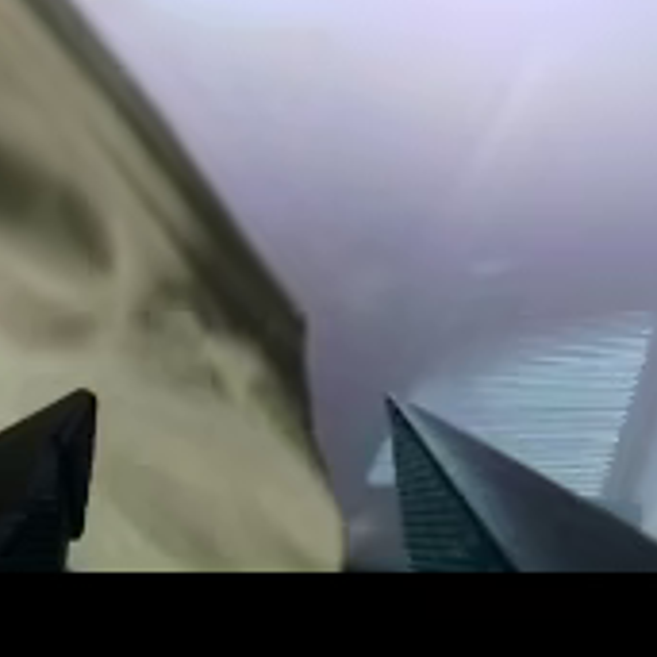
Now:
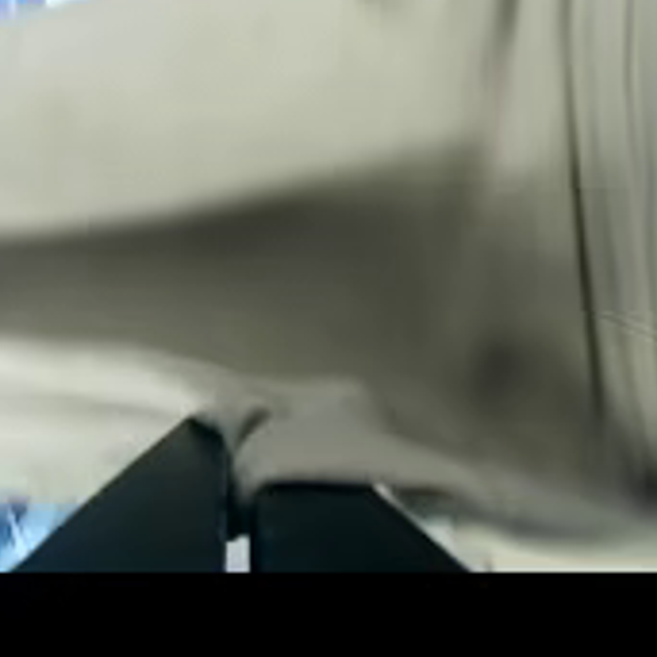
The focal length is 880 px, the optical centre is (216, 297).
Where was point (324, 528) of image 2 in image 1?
on the gripper
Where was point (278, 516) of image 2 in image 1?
on the gripper
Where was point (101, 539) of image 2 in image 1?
on the gripper
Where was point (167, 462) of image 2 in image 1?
on the gripper
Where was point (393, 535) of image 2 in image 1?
on the gripper
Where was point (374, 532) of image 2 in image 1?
on the gripper
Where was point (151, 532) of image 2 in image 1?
on the gripper
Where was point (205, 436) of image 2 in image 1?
on the gripper
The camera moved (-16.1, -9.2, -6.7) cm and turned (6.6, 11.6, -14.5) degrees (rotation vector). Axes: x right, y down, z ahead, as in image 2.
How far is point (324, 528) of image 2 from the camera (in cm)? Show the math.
Same point in image 1: it moves with the camera, so can't triangulate
Depth by eye ≈ 10.8 cm
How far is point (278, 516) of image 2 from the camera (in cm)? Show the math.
Same point in image 1: it moves with the camera, so can't triangulate
Depth by eye ≈ 11.4 cm
